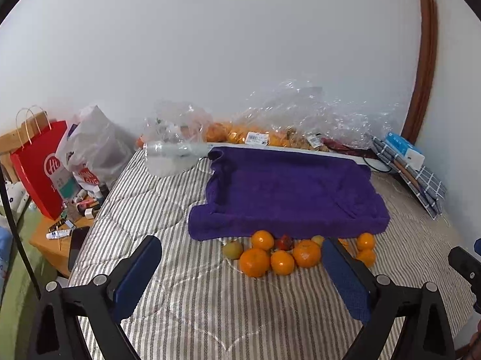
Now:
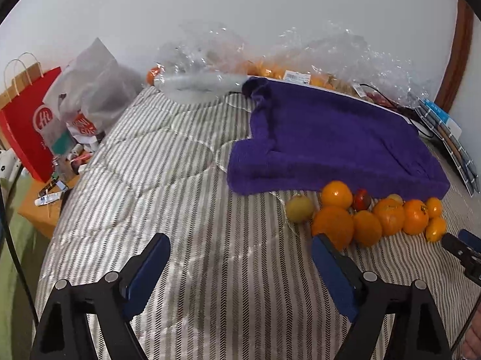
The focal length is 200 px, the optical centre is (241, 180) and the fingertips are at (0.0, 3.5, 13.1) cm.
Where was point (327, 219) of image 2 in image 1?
[247, 258]
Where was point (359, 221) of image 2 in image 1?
[274, 258]
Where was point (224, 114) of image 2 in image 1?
[194, 178]
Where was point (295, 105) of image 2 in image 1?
[248, 168]
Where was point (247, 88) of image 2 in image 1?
[210, 157]
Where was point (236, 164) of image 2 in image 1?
[192, 221]
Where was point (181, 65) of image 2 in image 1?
[163, 136]
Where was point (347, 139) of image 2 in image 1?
[292, 192]
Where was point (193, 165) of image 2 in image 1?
[169, 220]
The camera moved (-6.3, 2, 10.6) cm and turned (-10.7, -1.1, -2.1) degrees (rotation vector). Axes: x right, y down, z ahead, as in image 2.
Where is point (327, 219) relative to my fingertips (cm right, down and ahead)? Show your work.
In image 1: (247, 258)
Lens distortion: too large to triangulate
Estimated depth: about 15.4 cm
Right of the camera: about 7.2 cm
Down from the camera: about 3.2 cm
Offset = (right, down, depth) - fingertips = (7.2, 3.2, 15.4) - (0.0, 3.5, 13.1) = (7.2, -0.3, 2.3) cm
If I closed now, would that point be between the fingertips? no
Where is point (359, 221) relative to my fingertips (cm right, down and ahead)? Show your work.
In image 1: (274, 258)
Lens distortion: too large to triangulate
Estimated depth: about 15.8 cm
Right of the camera: about 10.8 cm
Down from the camera: about 3.7 cm
Offset = (right, down, depth) - fingertips = (10.8, 3.7, 15.8) - (0.0, 3.5, 13.1) = (10.8, 0.2, 2.7) cm
If I closed now, would that point be between the fingertips? no
